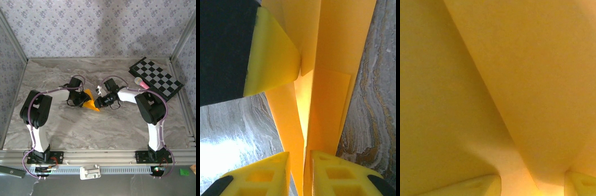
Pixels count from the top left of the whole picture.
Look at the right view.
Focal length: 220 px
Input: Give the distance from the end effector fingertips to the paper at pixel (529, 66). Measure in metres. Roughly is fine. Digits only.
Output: 0.05
